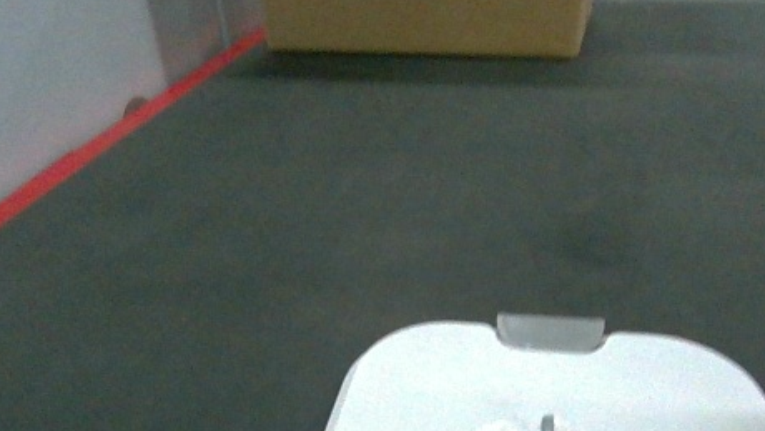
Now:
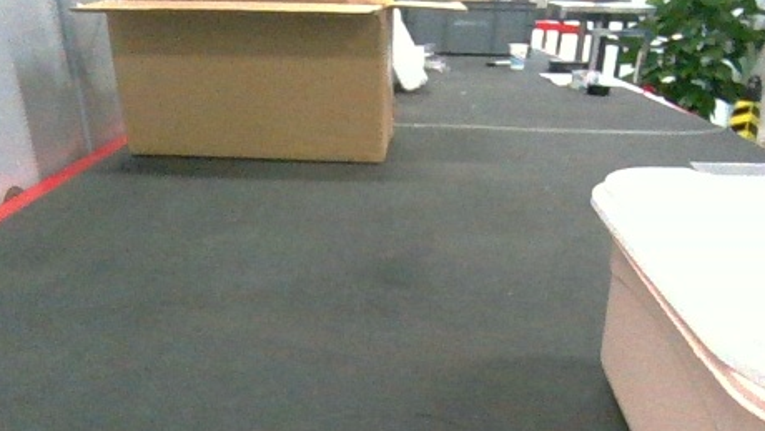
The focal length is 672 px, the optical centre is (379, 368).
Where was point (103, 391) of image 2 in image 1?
[172, 430]
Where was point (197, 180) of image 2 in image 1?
[340, 87]
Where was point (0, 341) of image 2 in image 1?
[70, 331]
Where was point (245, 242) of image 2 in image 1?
[388, 181]
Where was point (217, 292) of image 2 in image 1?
[342, 262]
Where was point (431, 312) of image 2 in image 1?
[643, 315]
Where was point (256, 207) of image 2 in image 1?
[408, 127]
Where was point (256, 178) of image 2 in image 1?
[413, 84]
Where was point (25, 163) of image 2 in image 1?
[150, 68]
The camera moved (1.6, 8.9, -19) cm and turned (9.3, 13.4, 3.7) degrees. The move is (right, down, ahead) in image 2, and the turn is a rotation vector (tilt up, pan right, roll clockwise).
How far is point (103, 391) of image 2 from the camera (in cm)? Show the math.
In image 1: (172, 430)
Lens distortion: small
Corrected for the turn = (172, 430) rotated by (-9.3, -13.4, -3.7) degrees = (-19, 578)
Shift in y = 578 − 391 = 187 px
Pixels from centre = 578 − 368 = 210 px
Depth = (focal length × move down − pixels from centre × move ahead) / shift = (672 × 8.9 − 210 × (-19)) / 187 = (5980.8 − (-3990)) / 187 = 9970.8 / 187 = 53.3 cm
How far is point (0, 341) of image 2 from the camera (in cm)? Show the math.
In image 1: (70, 331)
Lens distortion: small
Corrected for the turn = (70, 331) rotated by (-9.3, -13.4, -3.7) degrees = (-150, 473)
Shift in x = -150 − 0 = -150 px
Pixels from centre = -150 − 379 = -529 px
Depth = (focal length × move right − pixels from centre × move ahead) / shift = (672 × 1.6 − (-529) × (-19)) / (-150) = (1075.2 − 10051) / (-150) = -8975.8 / (-150) = 59.8 cm
